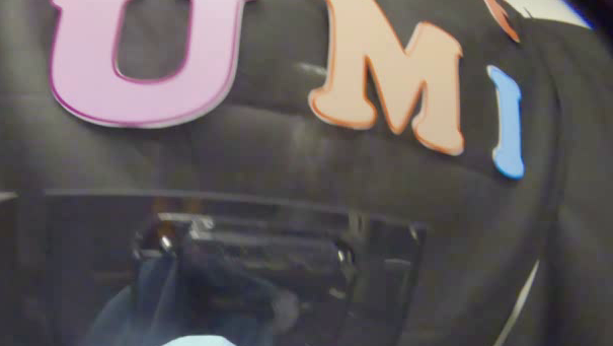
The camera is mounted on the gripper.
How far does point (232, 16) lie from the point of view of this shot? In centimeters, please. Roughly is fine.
Roughly 44 cm.

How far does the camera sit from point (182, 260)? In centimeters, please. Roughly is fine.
Roughly 23 cm.

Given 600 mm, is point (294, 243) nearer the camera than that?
Yes.

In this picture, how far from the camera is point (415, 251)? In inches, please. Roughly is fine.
Roughly 12 in.

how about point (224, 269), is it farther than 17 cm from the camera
Yes.

